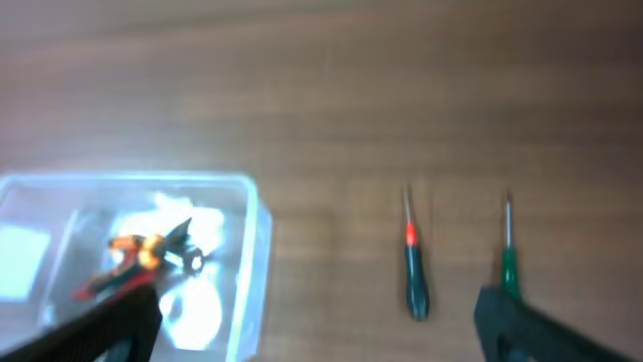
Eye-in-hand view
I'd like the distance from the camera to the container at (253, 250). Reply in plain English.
The distance from the camera to the container at (253, 250) is 29.7 centimetres.

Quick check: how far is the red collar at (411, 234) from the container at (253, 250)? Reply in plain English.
Going straight from the red collar at (411, 234) to the container at (253, 250) covers 17.4 centimetres.

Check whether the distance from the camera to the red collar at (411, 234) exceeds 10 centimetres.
Yes.

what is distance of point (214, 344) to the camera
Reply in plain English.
In camera coordinates, point (214, 344) has a depth of 36.0 centimetres.

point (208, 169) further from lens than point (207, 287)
Yes.

